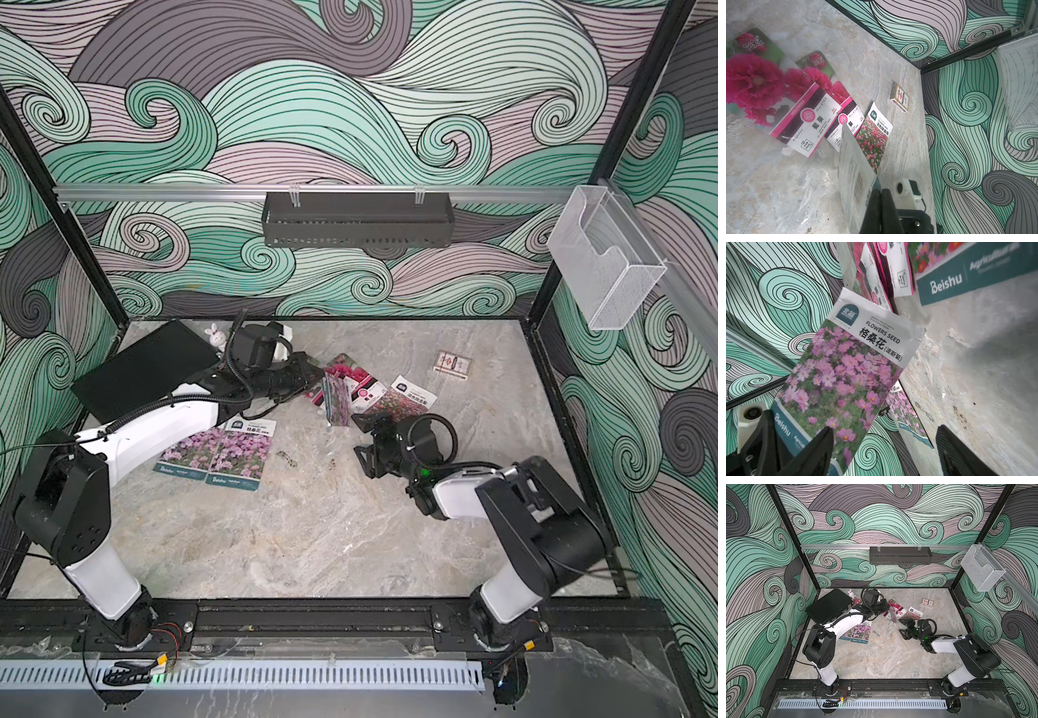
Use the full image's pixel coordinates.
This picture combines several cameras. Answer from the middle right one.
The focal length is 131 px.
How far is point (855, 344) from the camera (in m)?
0.141
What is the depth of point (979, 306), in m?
0.084
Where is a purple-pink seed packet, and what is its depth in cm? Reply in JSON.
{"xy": [845, 367], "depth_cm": 13.8}
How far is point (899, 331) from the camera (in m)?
0.130
